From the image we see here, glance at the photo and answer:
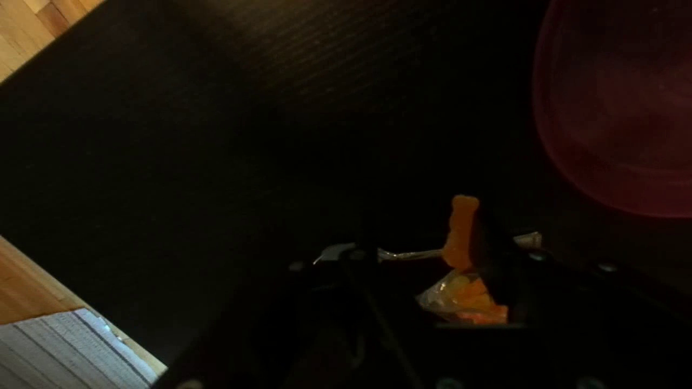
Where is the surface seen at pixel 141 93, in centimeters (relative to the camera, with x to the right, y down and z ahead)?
(-12.5, -6.2, 24.0)

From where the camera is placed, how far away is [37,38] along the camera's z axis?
1077 mm

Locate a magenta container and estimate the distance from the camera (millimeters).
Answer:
(621, 119), 213 millimeters

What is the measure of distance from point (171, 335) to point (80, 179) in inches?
6.93

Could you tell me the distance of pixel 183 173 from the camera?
0.270 m

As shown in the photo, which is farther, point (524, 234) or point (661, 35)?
point (524, 234)

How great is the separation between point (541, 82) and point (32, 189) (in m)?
0.348

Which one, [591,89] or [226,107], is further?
[226,107]

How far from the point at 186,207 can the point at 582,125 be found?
259mm

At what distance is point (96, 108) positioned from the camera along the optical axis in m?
0.250

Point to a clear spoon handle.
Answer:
[408, 254]

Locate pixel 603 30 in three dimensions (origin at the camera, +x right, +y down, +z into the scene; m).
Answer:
(0.123, -0.080, 0.191)

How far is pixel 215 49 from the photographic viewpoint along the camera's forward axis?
219mm

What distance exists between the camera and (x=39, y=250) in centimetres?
33.5

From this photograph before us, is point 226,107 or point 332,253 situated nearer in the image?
point 226,107

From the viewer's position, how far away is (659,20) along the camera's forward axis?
0.186 m

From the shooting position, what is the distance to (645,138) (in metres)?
0.217

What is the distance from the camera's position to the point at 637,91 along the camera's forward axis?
0.204 m

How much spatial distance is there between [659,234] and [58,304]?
6.721ft
